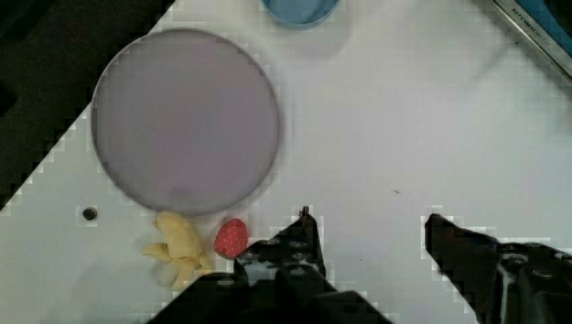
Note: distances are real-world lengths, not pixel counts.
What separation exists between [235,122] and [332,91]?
12.7cm

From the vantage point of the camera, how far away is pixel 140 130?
0.50 m

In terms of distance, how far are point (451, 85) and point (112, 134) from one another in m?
0.42

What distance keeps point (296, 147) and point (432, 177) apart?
0.569 feet

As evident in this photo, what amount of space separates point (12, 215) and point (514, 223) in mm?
611

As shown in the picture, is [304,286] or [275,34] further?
[275,34]

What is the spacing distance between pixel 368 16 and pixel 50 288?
50.8 centimetres

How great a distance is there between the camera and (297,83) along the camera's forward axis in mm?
518

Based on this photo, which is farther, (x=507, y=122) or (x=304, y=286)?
(x=507, y=122)

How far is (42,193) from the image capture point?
501 mm

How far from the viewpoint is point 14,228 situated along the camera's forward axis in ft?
1.64

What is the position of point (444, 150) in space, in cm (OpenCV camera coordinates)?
(19.0, -0.9, 52.0)

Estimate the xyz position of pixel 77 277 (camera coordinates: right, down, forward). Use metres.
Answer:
(-0.257, 0.144, 0.500)

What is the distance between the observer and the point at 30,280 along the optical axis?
0.50m

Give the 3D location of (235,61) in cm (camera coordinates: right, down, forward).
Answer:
(-6.9, -11.7, 50.8)

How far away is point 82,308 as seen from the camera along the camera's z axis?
1.634 ft

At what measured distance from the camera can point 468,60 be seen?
524 mm

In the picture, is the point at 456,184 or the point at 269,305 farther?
the point at 456,184

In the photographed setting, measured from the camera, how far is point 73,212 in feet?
1.65

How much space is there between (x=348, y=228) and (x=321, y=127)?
130 millimetres

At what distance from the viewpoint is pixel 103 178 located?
0.50m
